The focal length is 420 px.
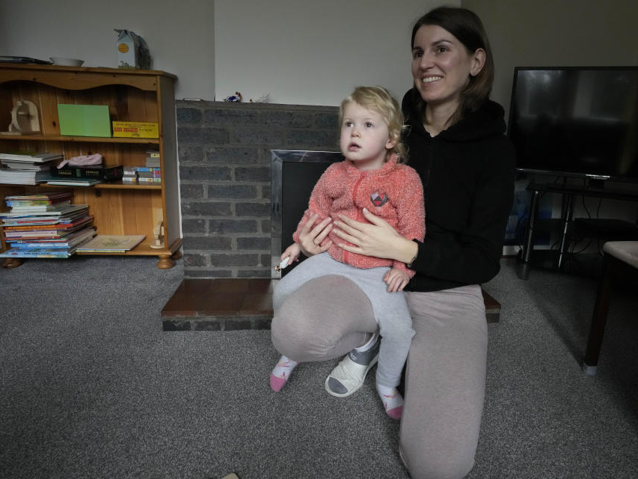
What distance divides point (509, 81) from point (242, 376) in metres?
2.45

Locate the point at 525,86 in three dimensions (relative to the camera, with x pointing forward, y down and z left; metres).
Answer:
(2.39, -0.85, -1.14)

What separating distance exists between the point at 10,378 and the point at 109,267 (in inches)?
43.0

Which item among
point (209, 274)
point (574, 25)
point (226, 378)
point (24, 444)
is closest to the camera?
point (24, 444)

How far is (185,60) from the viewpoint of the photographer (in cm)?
245

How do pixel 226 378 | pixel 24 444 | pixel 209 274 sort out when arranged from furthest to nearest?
pixel 209 274 → pixel 226 378 → pixel 24 444

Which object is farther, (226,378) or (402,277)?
(226,378)

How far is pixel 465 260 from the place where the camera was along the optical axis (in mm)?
1109

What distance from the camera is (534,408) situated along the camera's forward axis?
1341 mm

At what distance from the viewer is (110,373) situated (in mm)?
1394

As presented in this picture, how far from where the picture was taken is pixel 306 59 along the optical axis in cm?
220

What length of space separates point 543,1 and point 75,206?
3.08 metres

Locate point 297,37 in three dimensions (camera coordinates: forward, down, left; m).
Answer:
(2.17, -1.04, 0.11)

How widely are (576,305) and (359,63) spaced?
1.64 m

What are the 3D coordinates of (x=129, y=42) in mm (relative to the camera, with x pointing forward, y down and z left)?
(2205, -1046, 1010)

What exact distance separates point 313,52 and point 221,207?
0.96 meters

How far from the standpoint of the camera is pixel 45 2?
230 centimetres

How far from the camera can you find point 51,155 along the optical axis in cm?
236

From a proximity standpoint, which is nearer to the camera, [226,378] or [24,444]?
[24,444]

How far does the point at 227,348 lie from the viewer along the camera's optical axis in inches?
62.7

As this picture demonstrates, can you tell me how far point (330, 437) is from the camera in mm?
1170

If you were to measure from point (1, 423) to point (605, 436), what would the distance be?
170 centimetres

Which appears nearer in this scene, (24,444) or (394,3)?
(24,444)
